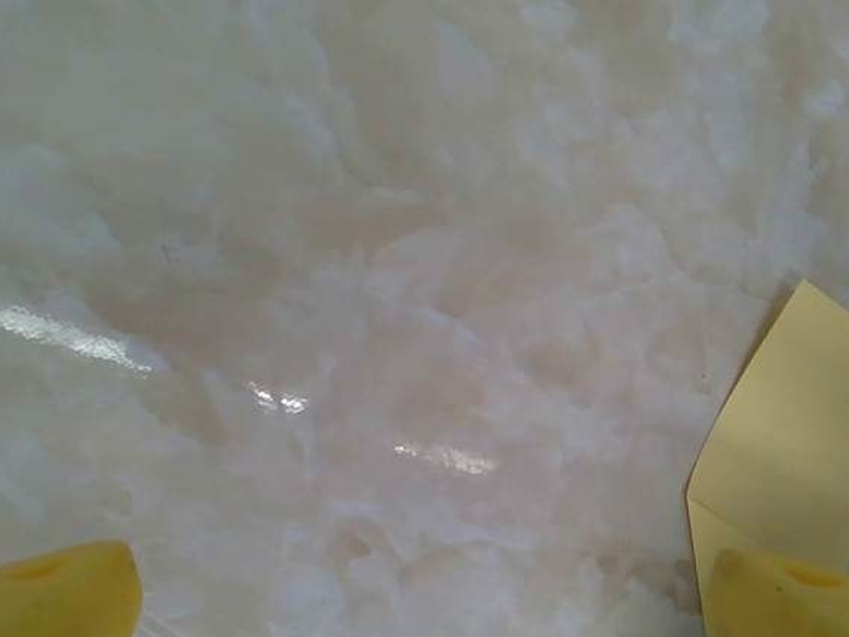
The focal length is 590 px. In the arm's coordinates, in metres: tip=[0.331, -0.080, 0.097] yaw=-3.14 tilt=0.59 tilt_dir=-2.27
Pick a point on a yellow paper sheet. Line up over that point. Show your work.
Yellow paper sheet: at (800, 453)
Where the gripper would land: (307, 472)
Error right in the image ≈ 0.206 m
Error up in the image ≈ -0.005 m (measured in the arm's xy plane; from this camera angle, the point appears above the landing spot)
Image right, in the arm's axes = (cos(yaw), sin(yaw)) = (cos(-3.14), sin(-3.14)) = (-1.000, -0.002)
Image up, in the arm's axes = (-sin(yaw), cos(yaw)) = (0.002, -1.000)
Move = error right × image right + error up × image up = 0.206 × (-1.000, -0.002) + (-0.005) × (0.002, -1.000) = (-0.206, 0.005) m
Target = tip + move = (0.331, -0.080) + (-0.206, 0.005) = (0.125, -0.075) m
Length of the move = √((-0.206)² + 0.005²) = 0.206 m
Lined up before moving (within 0.02 m)? 0.206 ≥ 0.02, so no
